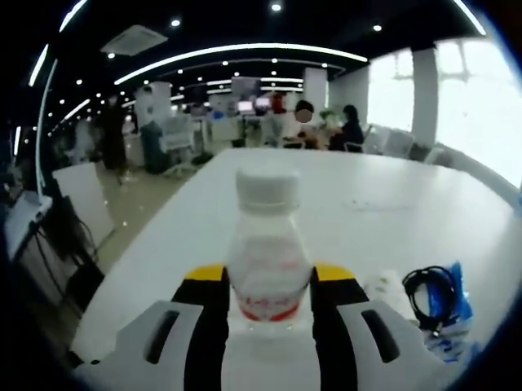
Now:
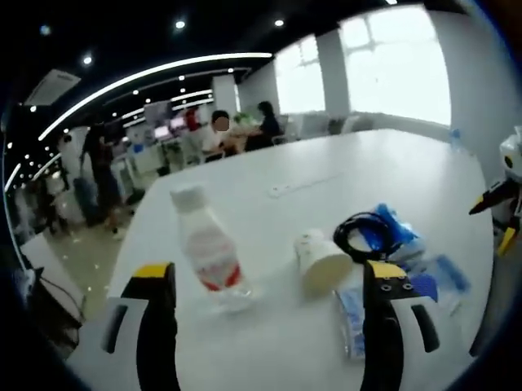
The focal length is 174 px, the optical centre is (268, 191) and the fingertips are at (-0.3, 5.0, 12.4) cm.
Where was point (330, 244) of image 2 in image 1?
[406, 300]
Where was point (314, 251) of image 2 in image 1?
[389, 303]
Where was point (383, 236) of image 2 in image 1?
[446, 301]
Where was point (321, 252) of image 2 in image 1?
[396, 307]
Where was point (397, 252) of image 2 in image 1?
[451, 327]
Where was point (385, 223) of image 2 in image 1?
[452, 286]
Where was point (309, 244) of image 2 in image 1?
[386, 293]
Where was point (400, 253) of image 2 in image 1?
[452, 328]
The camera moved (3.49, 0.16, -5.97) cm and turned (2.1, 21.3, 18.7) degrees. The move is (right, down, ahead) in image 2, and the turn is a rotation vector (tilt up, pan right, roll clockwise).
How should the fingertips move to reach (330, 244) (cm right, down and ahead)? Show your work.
Match in image 1: (406, 300)
Lens distortion: too large to triangulate
Depth by eye ≈ 20.0 cm
Right of the camera ≈ 7.8 cm
Down from the camera ≈ 6.6 cm
From the fingertips = (right, down, depth) - fingertips = (7.8, 6.6, 20.0) - (-0.3, 5.0, 12.4) = (8.1, 1.6, 7.6) cm
Would the fingertips close on that exact spot? no
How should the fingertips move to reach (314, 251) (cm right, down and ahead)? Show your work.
Match in image 1: (389, 303)
Lens distortion: too large to triangulate
Depth by eye ≈ 19.4 cm
Right of the camera ≈ 5.5 cm
Down from the camera ≈ 7.1 cm
From the fingertips = (right, down, depth) - fingertips = (5.5, 7.1, 19.4) - (-0.3, 5.0, 12.4) = (5.8, 2.1, 7.0) cm
Would the fingertips close on that exact spot? no
